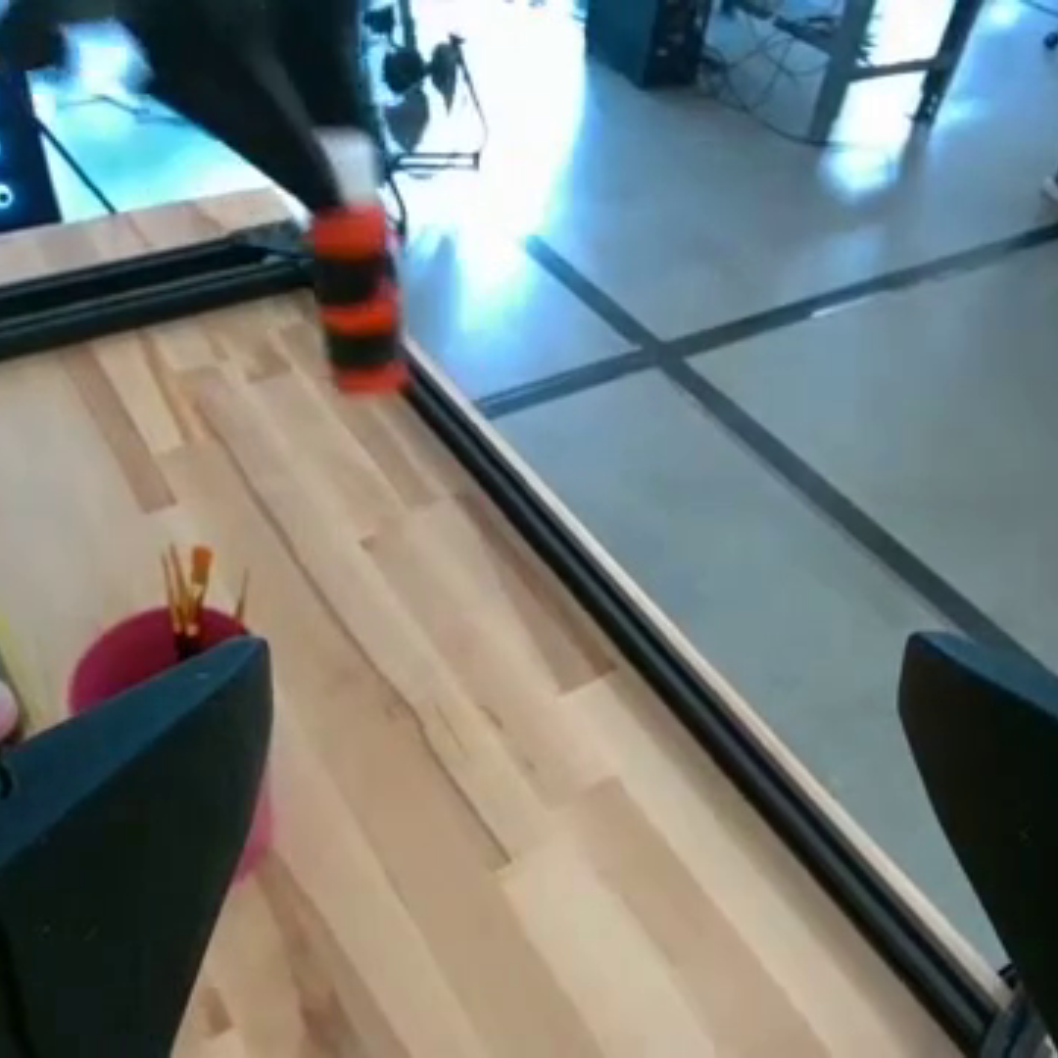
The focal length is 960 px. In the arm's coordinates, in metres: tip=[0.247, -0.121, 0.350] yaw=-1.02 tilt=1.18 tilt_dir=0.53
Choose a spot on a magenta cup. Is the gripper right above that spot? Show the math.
Magenta cup: pixel (130, 656)
Where the gripper would land: below the image
Gap right in the image: about -0.160 m
Gap up in the image: about 0.184 m
Image right, in the arm's axes = (cos(yaw), sin(yaw)) = (cos(-1.02), sin(-1.02)) = (0.523, -0.852)
Image up, in the arm's axes = (-sin(yaw), cos(yaw)) = (0.852, 0.523)
Move = gap right * image right + gap up * image up = -0.160 * (0.523, -0.852) + 0.184 * (0.852, 0.523) = (0.073, 0.233) m
Target = tip + move = (0.247, -0.121) + (0.073, 0.233) = (0.320, 0.112) m
Length of the move = sqrt(0.073^2 + 0.233^2) = 0.244 m
Lined up (within 0.02 m)? 0.244 >= 0.02, so no
